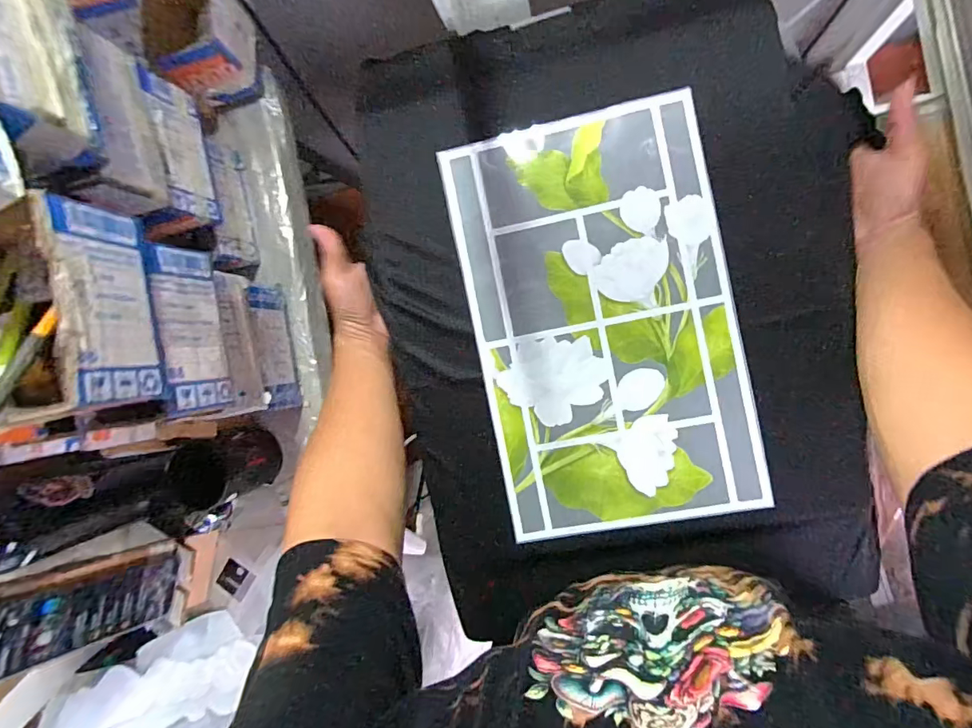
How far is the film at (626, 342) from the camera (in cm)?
45.3
